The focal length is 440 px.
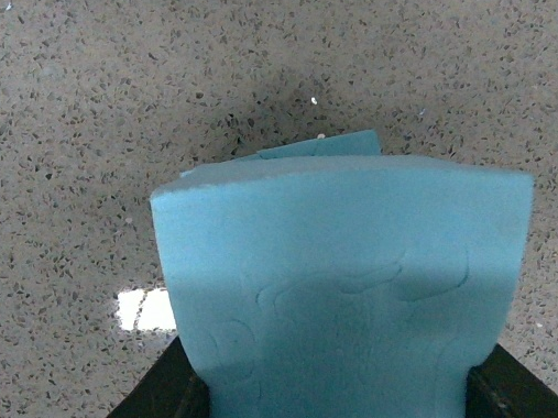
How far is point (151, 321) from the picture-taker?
0.190 meters

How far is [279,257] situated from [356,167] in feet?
0.059

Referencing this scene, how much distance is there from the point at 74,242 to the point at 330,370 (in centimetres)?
15.1

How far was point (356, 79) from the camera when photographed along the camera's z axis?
0.194 metres

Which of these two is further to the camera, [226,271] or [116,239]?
[116,239]

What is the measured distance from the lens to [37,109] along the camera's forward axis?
7.19 inches

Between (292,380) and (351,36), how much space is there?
0.538 ft

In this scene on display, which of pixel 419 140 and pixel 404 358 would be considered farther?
pixel 419 140

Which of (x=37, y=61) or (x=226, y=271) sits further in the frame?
(x=37, y=61)

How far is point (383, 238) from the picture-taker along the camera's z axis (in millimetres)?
67

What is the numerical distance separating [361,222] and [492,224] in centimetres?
2.1

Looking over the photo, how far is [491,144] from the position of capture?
201mm

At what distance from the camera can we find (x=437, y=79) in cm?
19.8

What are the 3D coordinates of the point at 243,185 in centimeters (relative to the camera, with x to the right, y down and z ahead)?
(-0.5, -0.3, 6.6)

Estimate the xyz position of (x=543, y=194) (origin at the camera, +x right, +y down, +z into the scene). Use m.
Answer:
(0.122, -0.007, 0.201)

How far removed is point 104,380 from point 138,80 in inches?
5.11

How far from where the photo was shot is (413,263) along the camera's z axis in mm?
68

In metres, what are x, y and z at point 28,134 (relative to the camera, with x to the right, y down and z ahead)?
(-0.104, -0.031, 0.183)

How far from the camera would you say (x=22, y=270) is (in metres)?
0.184

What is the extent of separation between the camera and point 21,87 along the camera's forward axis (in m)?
0.182

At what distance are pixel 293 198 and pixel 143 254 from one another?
0.455 feet
